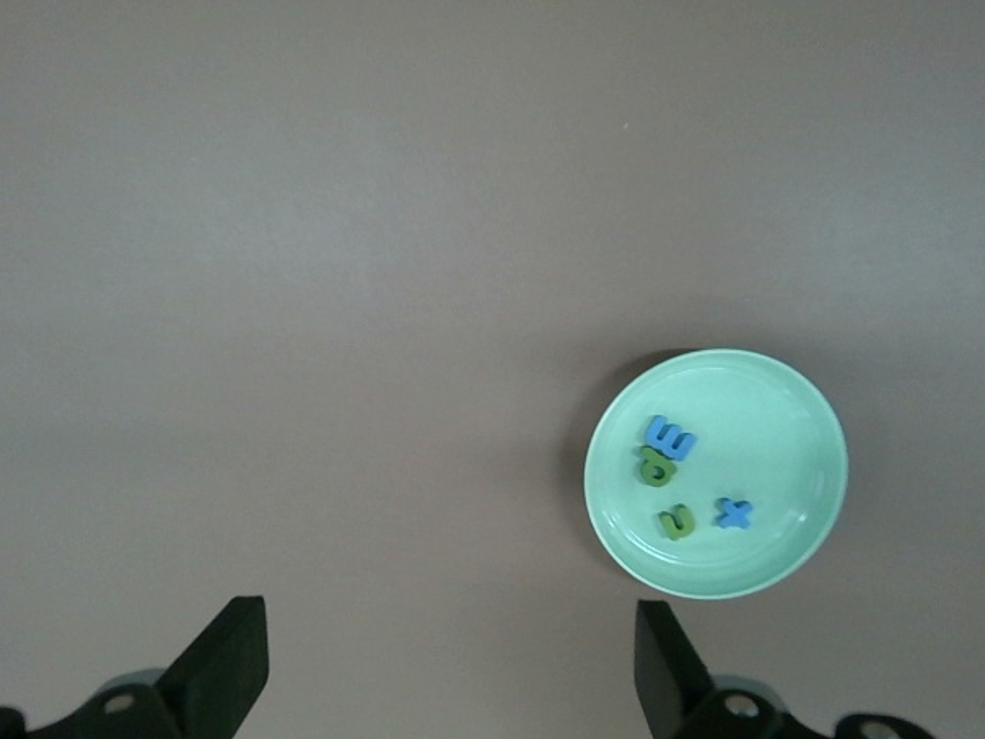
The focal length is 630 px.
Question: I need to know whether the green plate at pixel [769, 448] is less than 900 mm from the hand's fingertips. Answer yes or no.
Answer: yes

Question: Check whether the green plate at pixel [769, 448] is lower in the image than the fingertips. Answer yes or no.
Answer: no

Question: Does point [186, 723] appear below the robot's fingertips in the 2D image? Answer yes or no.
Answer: yes

